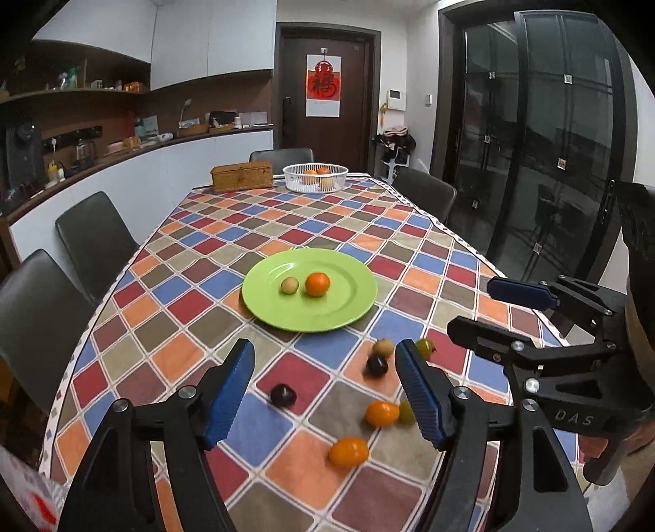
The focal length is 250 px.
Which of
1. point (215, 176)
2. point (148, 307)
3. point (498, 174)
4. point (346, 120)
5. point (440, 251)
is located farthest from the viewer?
point (346, 120)

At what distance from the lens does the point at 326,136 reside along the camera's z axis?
2220 millimetres

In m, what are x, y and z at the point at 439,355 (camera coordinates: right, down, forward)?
(0.160, 0.107, 0.315)

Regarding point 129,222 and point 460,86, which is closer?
point 129,222

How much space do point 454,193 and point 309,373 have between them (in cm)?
69.7

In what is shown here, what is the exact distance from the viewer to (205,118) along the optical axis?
5.550ft

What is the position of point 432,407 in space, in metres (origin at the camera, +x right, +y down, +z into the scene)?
(0.036, 0.043, 0.071)

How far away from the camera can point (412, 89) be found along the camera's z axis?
1756mm

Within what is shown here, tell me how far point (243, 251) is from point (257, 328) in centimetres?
23.7

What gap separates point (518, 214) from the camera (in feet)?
3.741

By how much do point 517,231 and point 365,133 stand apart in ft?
5.717

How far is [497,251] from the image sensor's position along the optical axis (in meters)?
1.359

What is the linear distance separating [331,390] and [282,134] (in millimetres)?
2383

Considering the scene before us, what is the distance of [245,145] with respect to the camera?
1.723 m

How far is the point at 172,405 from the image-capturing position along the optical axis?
0.220ft

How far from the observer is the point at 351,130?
222.7 cm

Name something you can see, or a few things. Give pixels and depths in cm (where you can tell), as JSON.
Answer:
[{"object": "bench", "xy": [42, 321]}, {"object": "green plate", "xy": [266, 299], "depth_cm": 38.8}, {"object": "orange fruit", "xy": [349, 451], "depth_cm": 19.1}, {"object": "dark plum", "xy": [283, 395], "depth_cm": 24.7}]

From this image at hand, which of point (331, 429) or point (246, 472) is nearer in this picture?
point (246, 472)
